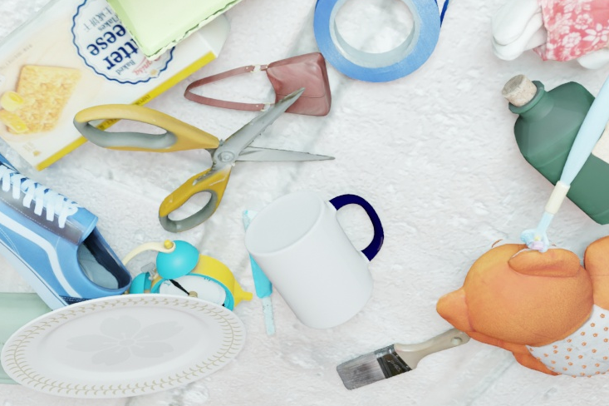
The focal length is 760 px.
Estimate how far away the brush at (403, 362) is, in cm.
77.8
